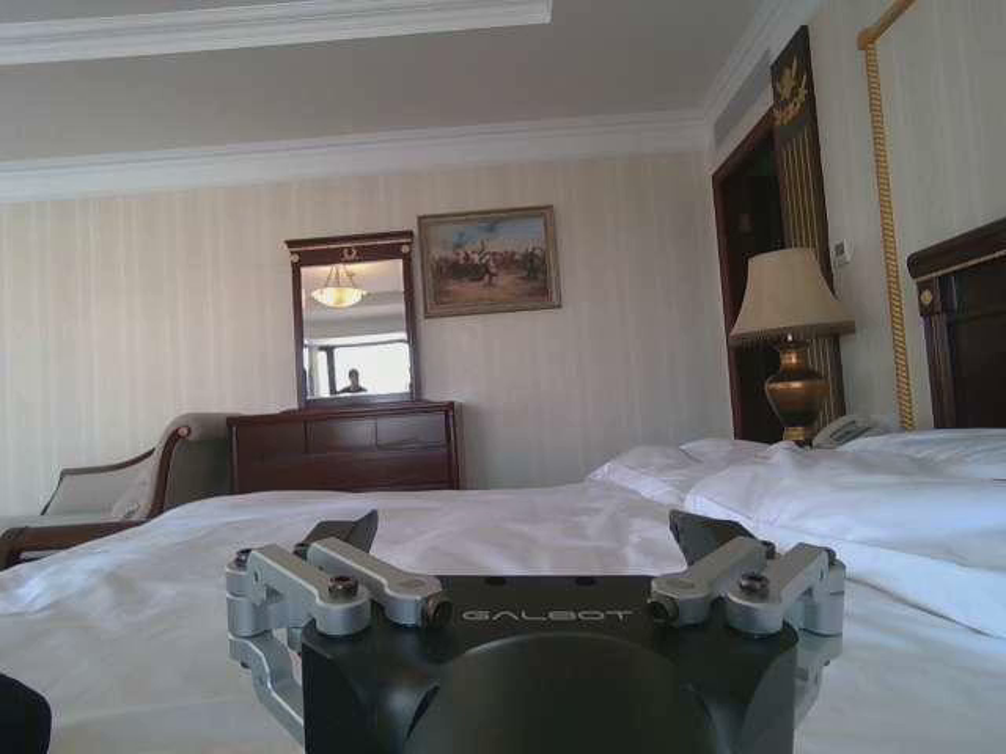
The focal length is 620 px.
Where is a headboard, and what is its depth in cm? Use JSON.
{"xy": [959, 274], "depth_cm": 164.3}
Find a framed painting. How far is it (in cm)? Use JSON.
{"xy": [491, 259], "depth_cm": 357.3}
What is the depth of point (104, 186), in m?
3.619
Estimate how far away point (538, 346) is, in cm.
355.2
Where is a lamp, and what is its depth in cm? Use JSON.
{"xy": [791, 307], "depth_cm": 215.2}
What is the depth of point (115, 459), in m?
3.549
